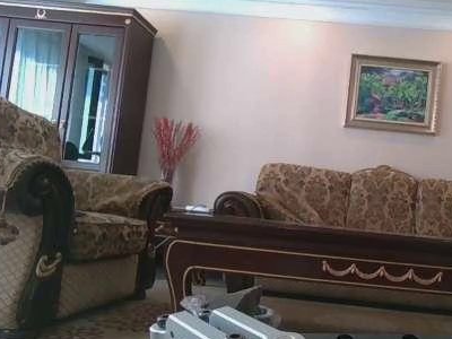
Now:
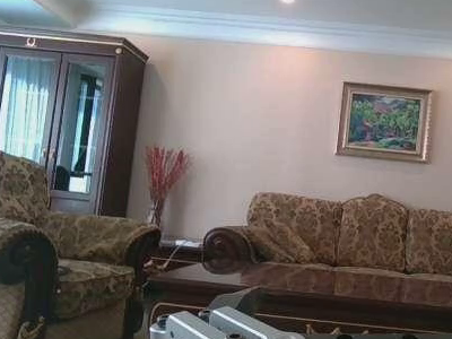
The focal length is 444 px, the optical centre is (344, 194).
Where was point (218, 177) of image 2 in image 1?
[227, 150]
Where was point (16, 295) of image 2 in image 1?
[34, 228]
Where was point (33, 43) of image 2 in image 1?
[43, 14]
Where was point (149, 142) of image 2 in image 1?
[158, 115]
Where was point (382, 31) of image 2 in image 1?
[390, 3]
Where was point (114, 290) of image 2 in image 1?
[128, 239]
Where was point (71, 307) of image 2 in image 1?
[87, 248]
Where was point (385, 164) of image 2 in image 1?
[394, 136]
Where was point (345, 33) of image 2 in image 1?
[353, 6]
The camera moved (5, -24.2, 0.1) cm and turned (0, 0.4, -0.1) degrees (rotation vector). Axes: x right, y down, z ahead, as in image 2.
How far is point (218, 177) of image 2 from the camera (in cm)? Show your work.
Same point in image 1: (227, 150)
Lens distortion: small
Without the rotation = (227, 150) rotated by (0, -0.4, 0.1) degrees = (224, 150)
Disparity in y = 150 - 177 = -27 px
Pixels from centre = 150 - 194 = -44 px
Depth = (focal length × move down - pixels from centre × move ahead) / disparity = (444 × (-24.2) - (-44) × 0.1) / (-27) = (-10744.8 - (-4.4)) / (-27) = -10740.4 / (-27) = 397.8 cm
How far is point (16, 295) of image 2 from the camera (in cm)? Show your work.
Same point in image 1: (34, 228)
Lens distortion: too large to triangulate
Depth by eye ≈ 156.8 cm
